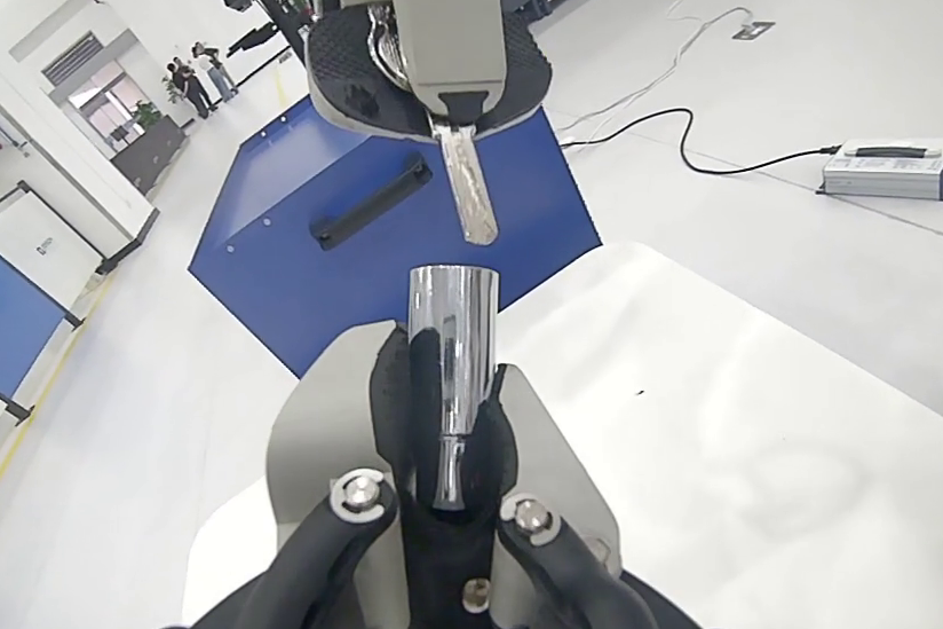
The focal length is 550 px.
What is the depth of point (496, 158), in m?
0.58
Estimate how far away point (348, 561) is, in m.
0.08
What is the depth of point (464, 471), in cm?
10.8
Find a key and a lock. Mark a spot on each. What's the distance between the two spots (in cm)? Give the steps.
Key: pixel (466, 182), depth ≈ 12.6 cm
Lock: pixel (451, 362), depth ≈ 11.1 cm
Gap in the image plane ≈ 4.2 cm
Depth gap = 12.6 − 11.1 = 1.5 cm
Straight-line distance = √(gap in the image plane² + depth gap²) = √(4.2² + 1.5²) = 4.5 cm
